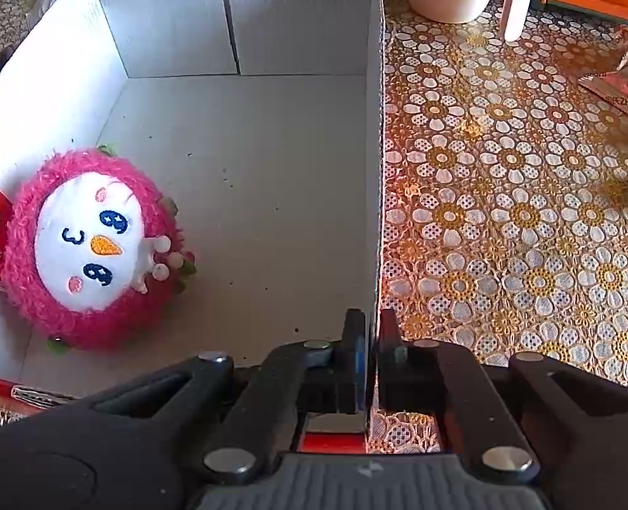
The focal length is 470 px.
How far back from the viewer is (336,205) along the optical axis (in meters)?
0.279

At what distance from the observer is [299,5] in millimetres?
285

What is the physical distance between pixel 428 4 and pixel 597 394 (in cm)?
41.0

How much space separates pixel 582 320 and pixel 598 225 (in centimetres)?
7.3

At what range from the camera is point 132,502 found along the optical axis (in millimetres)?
51

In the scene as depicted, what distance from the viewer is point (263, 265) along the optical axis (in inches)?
9.97

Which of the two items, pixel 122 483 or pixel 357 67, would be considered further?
pixel 357 67

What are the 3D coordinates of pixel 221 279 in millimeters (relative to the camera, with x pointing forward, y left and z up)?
(253, 50, -14)

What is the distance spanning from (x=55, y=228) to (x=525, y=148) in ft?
0.978

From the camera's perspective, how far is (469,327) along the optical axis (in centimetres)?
24.3

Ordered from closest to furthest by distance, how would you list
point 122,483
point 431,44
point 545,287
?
point 122,483 < point 545,287 < point 431,44

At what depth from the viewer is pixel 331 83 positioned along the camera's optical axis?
0.336m

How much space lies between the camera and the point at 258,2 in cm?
28.6

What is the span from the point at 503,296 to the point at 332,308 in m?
0.099

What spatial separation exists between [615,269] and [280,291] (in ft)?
0.663

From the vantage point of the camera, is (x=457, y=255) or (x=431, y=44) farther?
(x=431, y=44)

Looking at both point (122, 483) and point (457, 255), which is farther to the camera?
point (457, 255)

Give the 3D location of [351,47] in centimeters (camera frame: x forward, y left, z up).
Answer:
(31.4, -2.4, 14.8)

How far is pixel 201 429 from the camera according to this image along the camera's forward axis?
71mm

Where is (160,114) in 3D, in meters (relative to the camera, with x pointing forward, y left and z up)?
(0.336, 0.119, 0.104)

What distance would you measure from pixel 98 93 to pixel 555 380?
353 millimetres

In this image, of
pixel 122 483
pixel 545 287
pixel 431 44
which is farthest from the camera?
pixel 431 44

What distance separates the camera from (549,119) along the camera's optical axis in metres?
0.319
